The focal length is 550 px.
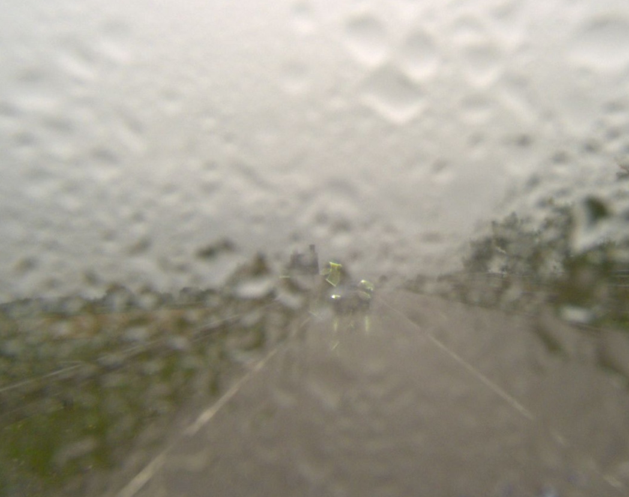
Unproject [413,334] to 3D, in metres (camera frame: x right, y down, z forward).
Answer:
(2.72, 2.33, 14.49)

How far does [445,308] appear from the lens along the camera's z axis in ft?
77.6

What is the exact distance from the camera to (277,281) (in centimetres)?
6665

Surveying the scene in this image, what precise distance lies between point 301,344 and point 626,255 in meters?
21.3

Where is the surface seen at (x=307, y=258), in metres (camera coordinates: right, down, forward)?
(-0.47, 1.17, 60.26)

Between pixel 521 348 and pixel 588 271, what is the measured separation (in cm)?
1494

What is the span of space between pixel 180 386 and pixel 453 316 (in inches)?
513

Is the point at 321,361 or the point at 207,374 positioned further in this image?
the point at 321,361

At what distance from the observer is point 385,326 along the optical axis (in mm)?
16663

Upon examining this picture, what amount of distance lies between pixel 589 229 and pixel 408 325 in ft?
66.4

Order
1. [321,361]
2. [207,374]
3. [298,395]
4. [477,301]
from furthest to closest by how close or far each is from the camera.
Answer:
[477,301] > [321,361] > [207,374] > [298,395]

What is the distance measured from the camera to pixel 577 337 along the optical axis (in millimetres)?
12376

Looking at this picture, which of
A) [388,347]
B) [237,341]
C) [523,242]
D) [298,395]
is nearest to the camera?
[298,395]

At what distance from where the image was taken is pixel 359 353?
11306 millimetres

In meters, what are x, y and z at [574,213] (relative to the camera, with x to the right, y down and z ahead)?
(16.03, -2.10, 32.44)

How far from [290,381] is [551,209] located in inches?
1149

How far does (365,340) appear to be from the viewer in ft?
44.3

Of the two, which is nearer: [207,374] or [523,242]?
[207,374]

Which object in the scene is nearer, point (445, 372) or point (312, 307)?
point (445, 372)

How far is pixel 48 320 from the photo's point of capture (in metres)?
10.9

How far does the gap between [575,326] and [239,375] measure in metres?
9.32

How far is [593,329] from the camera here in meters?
12.9

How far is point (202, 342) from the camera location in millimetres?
9998
